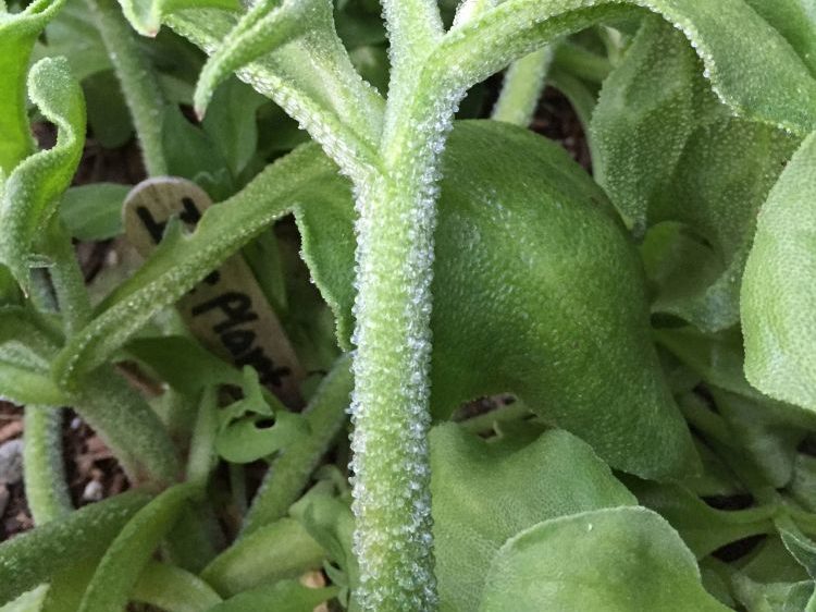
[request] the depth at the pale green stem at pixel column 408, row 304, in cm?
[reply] 21
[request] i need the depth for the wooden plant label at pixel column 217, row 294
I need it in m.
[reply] 0.29
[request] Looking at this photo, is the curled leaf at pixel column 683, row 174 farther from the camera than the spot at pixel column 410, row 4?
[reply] Yes.
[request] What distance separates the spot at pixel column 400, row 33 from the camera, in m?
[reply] 0.22
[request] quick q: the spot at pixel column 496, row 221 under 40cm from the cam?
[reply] Yes.
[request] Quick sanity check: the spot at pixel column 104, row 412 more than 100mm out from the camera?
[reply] Yes.
